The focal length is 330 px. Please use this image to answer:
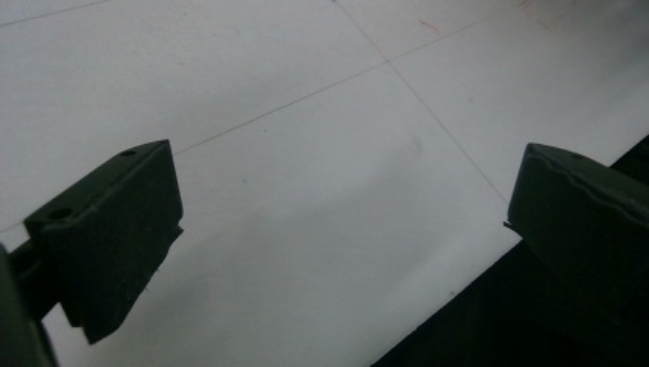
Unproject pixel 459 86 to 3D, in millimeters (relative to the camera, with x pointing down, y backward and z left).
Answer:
(-52, -177, -73)

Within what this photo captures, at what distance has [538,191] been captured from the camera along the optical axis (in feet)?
0.252

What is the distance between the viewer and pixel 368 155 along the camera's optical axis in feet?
0.488

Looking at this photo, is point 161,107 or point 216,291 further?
point 161,107

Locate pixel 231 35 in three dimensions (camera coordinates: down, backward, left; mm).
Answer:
(-74, -165, 45)

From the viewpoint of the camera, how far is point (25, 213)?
4.44 inches

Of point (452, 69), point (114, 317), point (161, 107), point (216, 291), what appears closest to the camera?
point (114, 317)

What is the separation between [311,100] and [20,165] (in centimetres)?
11.6

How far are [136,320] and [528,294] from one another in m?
0.147

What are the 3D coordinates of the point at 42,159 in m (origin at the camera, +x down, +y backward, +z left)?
(-0.009, -0.123, 0.105)

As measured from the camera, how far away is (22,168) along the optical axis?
0.396 ft

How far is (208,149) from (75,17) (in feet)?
0.309

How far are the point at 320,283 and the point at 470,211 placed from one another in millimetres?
74

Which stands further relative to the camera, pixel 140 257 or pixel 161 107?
pixel 161 107

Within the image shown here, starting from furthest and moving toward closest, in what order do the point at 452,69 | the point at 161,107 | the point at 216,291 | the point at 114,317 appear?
the point at 452,69, the point at 161,107, the point at 216,291, the point at 114,317

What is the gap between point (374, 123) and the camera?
0.157 metres

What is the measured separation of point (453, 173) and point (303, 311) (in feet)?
0.298

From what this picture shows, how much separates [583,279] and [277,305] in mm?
88

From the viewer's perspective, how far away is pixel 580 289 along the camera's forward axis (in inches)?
2.64

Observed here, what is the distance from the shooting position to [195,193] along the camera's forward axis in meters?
0.128

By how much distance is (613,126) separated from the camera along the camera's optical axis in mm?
185

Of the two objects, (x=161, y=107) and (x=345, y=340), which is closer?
(x=345, y=340)

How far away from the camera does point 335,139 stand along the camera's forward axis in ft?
0.490
